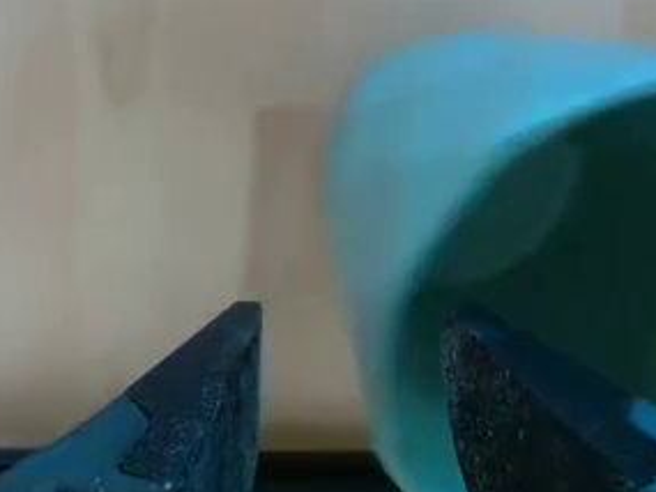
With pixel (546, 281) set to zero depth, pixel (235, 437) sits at -119 mm.
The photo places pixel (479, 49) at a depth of 174 mm.
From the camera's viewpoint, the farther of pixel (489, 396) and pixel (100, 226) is pixel (100, 226).
